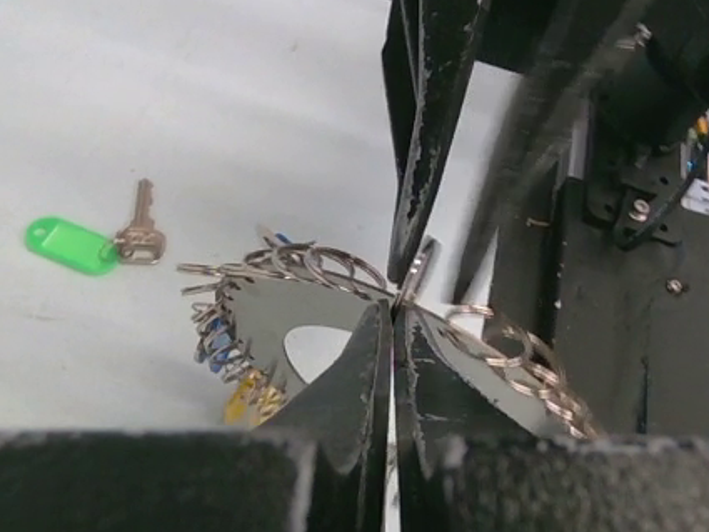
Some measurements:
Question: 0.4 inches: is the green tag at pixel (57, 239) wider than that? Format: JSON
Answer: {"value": true}

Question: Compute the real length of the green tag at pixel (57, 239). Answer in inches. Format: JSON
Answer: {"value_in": 2.0}

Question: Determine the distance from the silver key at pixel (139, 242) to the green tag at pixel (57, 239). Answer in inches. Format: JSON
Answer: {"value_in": 1.6}

